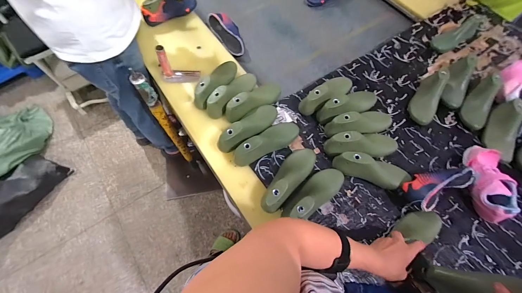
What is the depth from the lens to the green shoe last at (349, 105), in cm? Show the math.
Opposite edges: (315, 115), (376, 96)
Actual size across the line of sight ≈ 19.9 cm
Size in the image = √((376 - 315)² + (115 - 96)²) = 64 px
Focal length ≈ 240 px
Distance = focal length × actual size / size in the image = 240 × 19.9 / 64 = 74.6 cm
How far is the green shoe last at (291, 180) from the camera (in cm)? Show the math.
Opposite edges: (312, 150), (261, 207)
Actual size across the line of sight ≈ 19.6 cm
Size in the image = √((312 - 261)² + (207 - 150)²) = 76 px
Distance = focal length × actual size / size in the image = 240 × 19.6 / 76 = 61.9 cm
